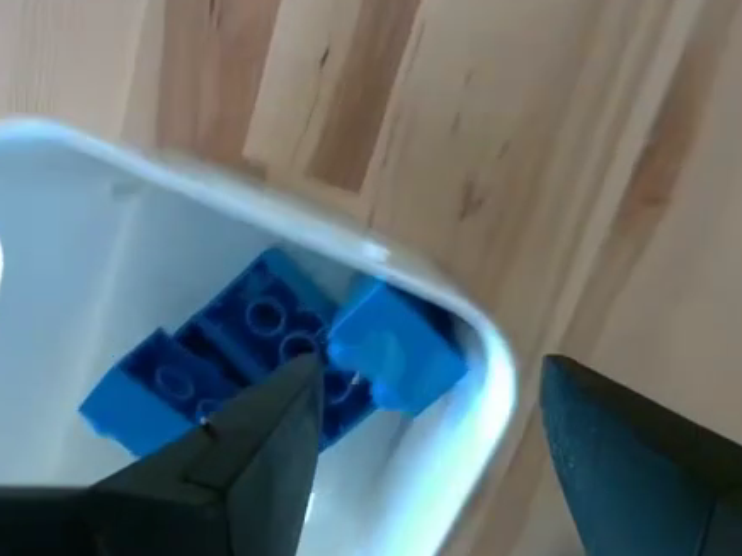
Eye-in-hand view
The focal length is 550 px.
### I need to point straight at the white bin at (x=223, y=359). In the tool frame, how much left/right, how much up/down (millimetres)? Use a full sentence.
Move the gripper 64 mm to the left and 27 mm down.

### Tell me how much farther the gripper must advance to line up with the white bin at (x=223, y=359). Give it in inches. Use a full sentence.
Moving straight along its axis, the tool tip reaches the level of the white bin at (x=223, y=359) after 2.5 in.

